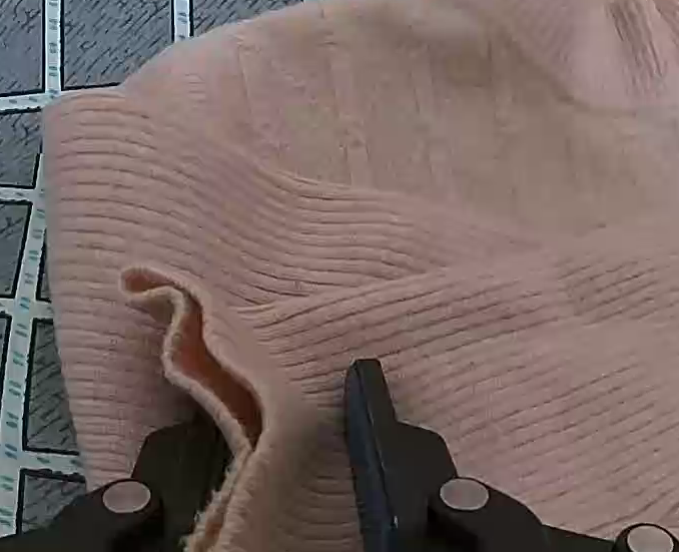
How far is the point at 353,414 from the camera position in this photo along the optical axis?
108mm

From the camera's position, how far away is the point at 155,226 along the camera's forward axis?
0.135 m

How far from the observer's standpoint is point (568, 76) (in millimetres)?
188

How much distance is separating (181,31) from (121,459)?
12.7 centimetres

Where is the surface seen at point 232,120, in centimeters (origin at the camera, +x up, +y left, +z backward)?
(4.2, 2.9, -16.2)

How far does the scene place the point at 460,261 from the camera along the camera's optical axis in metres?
0.155

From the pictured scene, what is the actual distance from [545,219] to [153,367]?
4.66 inches

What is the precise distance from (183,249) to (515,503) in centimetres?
8.9

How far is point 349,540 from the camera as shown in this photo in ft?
0.323

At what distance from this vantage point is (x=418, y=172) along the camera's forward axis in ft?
0.558

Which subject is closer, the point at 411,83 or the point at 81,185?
the point at 81,185

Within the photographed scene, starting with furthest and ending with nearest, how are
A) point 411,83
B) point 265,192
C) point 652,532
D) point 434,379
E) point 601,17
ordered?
1. point 601,17
2. point 411,83
3. point 265,192
4. point 434,379
5. point 652,532

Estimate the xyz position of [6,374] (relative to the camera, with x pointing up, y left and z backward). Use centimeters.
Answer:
(-2.3, 7.1, -11.9)

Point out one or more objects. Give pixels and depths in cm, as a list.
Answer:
- sleeve cuff [298, 480]: 10.0 cm

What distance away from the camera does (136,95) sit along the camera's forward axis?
0.513 ft

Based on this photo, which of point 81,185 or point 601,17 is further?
point 601,17

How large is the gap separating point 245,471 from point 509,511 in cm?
3.9

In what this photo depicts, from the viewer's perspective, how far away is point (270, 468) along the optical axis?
9.4cm
